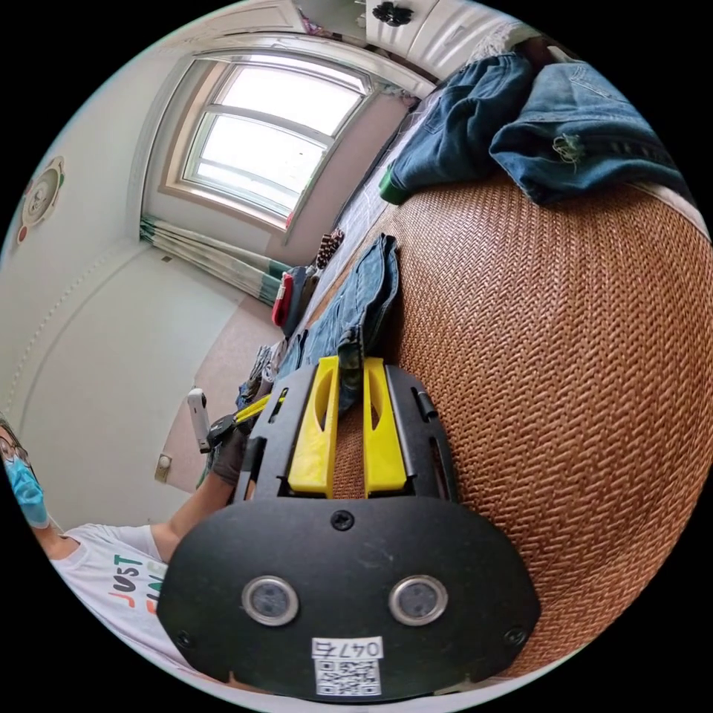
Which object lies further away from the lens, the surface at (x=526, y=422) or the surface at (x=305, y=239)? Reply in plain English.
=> Measured from the camera, the farther of the surface at (x=526, y=422) and the surface at (x=305, y=239) is the surface at (x=305, y=239).
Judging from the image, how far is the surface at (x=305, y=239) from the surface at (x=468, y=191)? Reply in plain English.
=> Between the surface at (x=305, y=239) and the surface at (x=468, y=191), the distance is 8.6 feet.
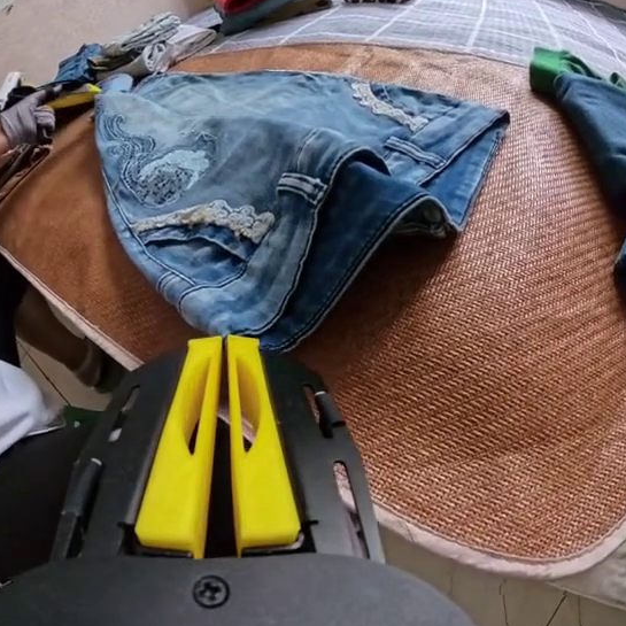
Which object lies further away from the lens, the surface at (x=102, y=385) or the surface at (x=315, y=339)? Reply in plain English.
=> Measured from the camera, the farther of the surface at (x=102, y=385) and the surface at (x=315, y=339) is the surface at (x=102, y=385).
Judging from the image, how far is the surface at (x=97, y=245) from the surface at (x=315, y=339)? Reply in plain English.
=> Between the surface at (x=97, y=245) and the surface at (x=315, y=339), the distance is 1.3 feet.
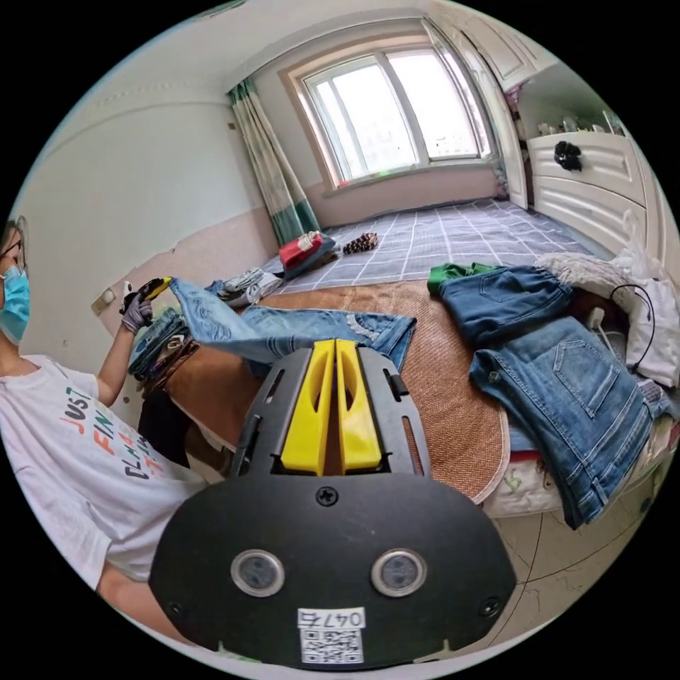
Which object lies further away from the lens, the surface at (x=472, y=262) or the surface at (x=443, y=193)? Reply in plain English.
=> Measured from the camera, the farther of the surface at (x=472, y=262) and the surface at (x=443, y=193) is the surface at (x=443, y=193).
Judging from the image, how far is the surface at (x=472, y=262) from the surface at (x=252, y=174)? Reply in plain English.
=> Between the surface at (x=472, y=262) and the surface at (x=252, y=174), the distance is 10.3 feet.
